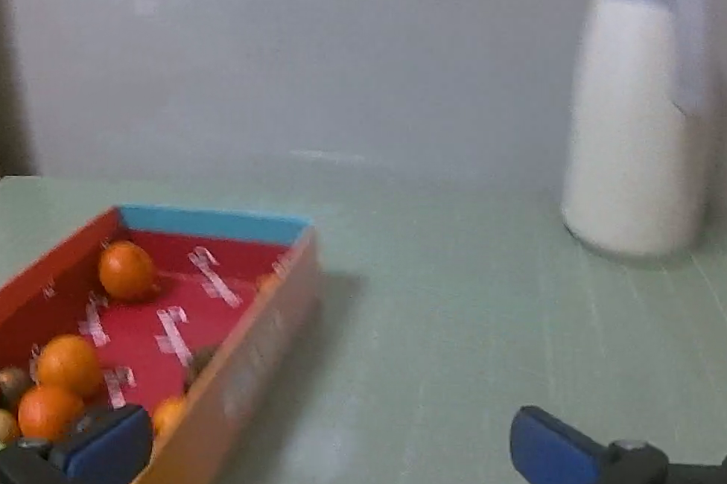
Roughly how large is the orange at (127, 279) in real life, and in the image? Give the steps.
Actual span ~ 4.1 cm
Edges: (127, 241), (127, 300)
Span in the image = 300 - 241 = 59 px
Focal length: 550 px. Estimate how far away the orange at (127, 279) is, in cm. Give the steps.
Distance = focal length * actual span / span in the image = 550 * 4.1 / 59 = 38.2 cm
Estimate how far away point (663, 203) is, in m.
0.37
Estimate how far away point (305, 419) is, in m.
0.28
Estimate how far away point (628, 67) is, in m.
0.34
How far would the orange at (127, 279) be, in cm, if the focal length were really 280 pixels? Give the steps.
Distance = focal length * actual span / span in the image = 280 * 4.1 / 59 = 19.5 cm
